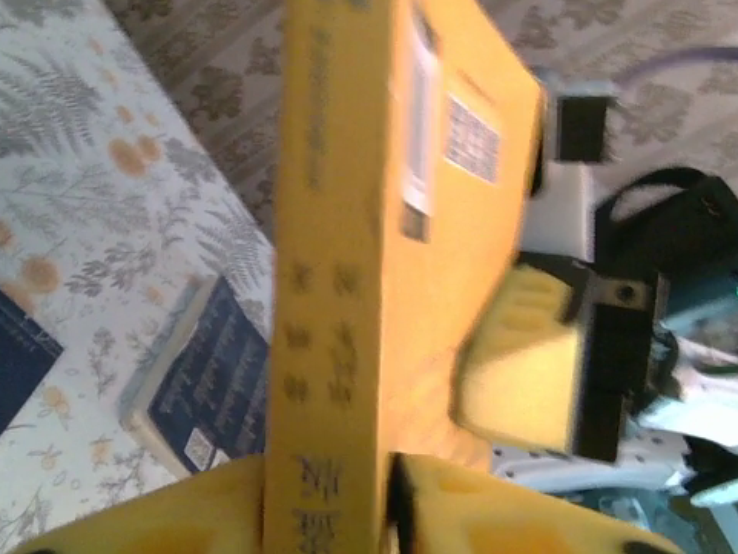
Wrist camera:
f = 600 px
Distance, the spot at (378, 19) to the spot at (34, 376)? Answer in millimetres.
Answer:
Best guess: 365 mm.
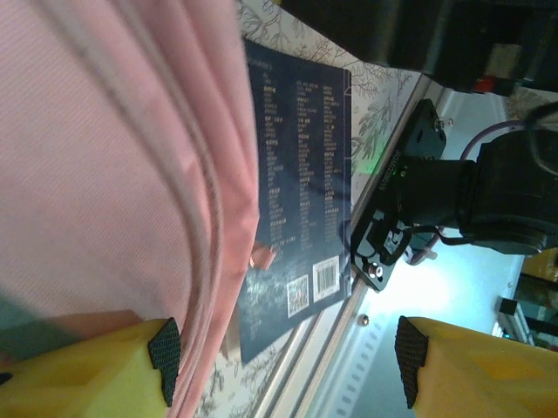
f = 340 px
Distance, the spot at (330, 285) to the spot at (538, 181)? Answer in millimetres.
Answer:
Best guess: 163 mm.
